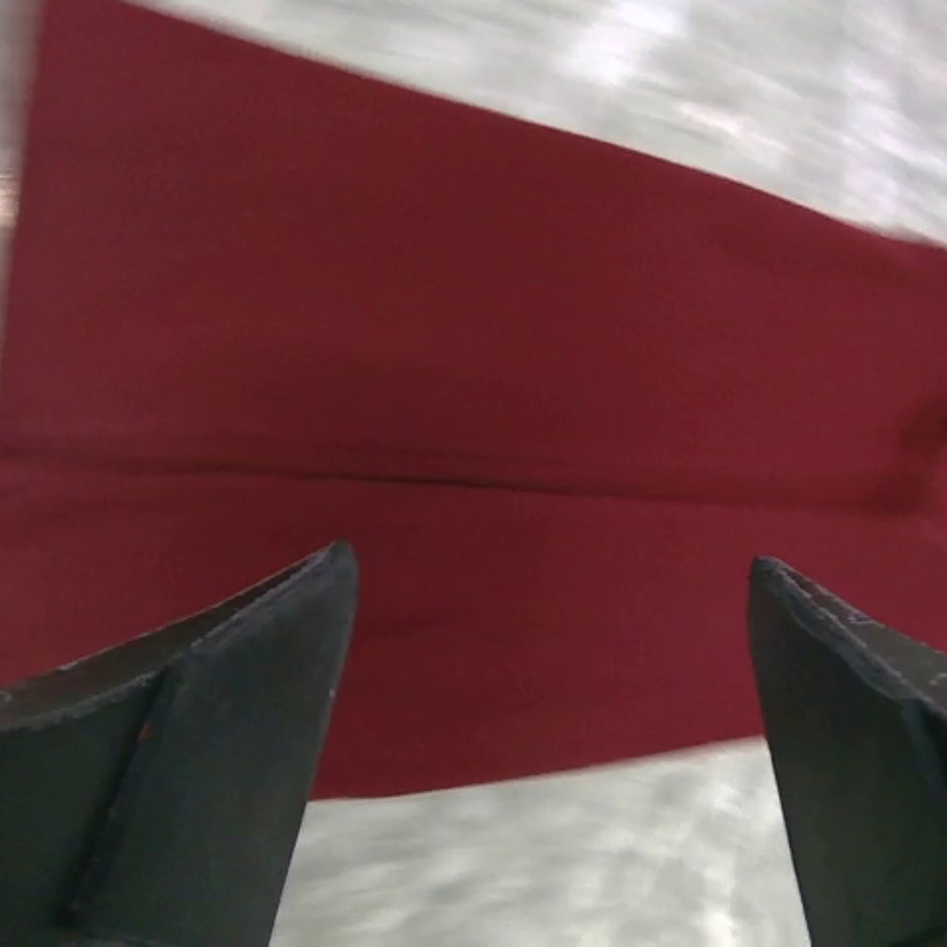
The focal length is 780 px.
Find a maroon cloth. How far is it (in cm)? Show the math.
Pixel: (567, 373)
Opposite edges: (481, 780), (635, 154)
Size in the image = √((635 − 481)² + (780 − 154)²) = 645 px
Real size ≈ 24.1 cm
Depth = focal length × real size / size in the image = 780 × 24.1 / 645 = 29.1 cm
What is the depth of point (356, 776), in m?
0.27
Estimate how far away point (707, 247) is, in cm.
30.0
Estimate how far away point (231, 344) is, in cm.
22.6
